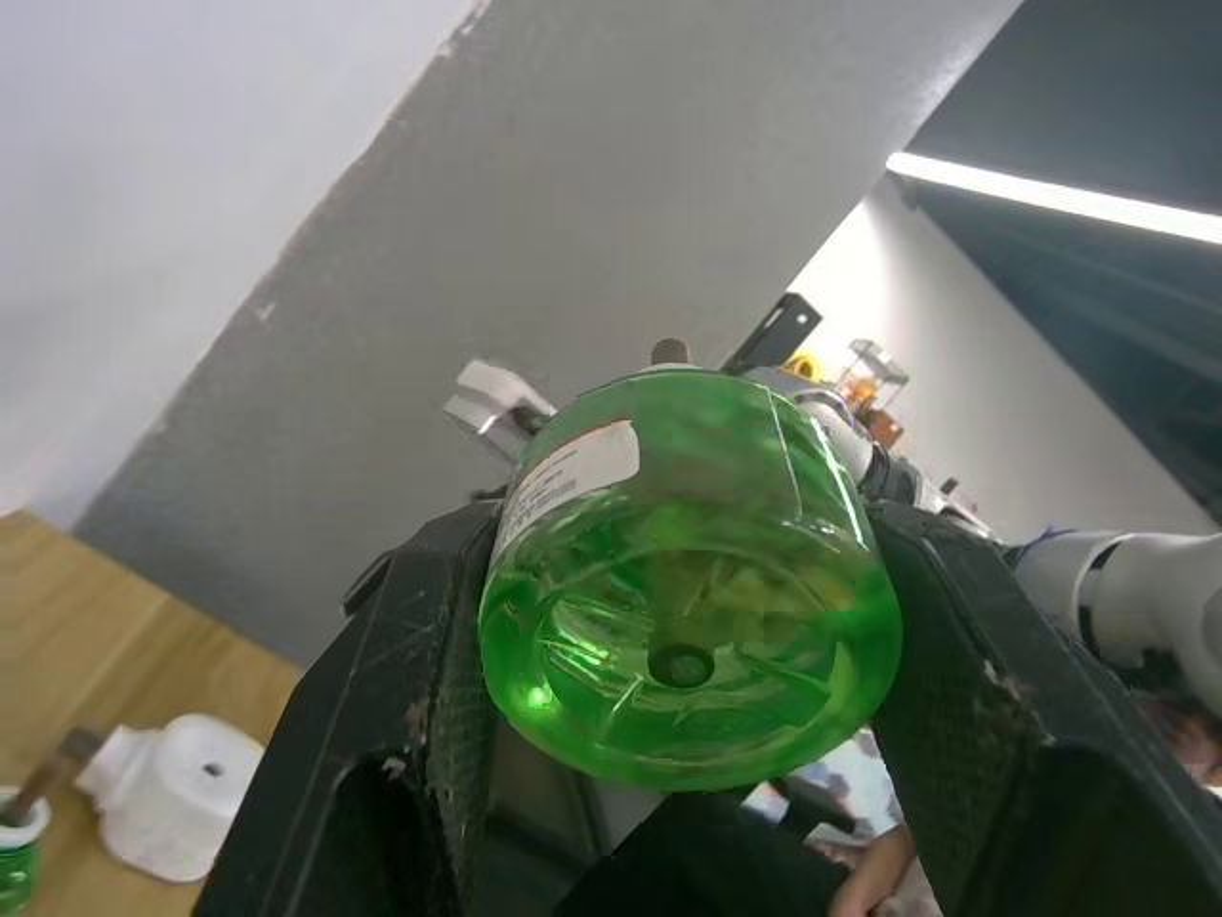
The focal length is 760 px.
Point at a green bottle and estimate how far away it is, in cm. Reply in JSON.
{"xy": [690, 610], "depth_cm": 7.5}
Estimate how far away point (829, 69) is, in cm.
73.4
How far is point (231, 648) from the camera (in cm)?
48.6
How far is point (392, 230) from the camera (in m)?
0.620
